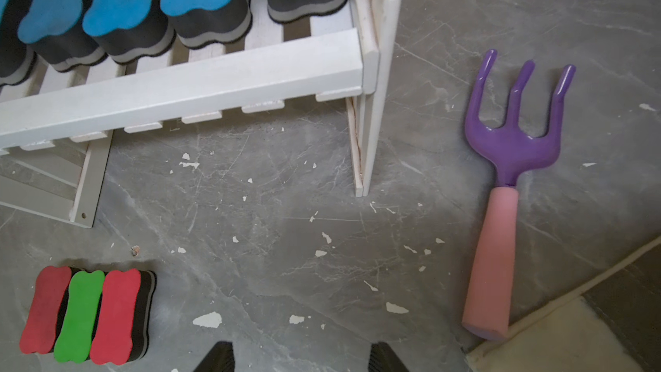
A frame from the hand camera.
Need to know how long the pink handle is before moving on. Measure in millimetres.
104 millimeters

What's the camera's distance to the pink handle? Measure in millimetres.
181 millimeters

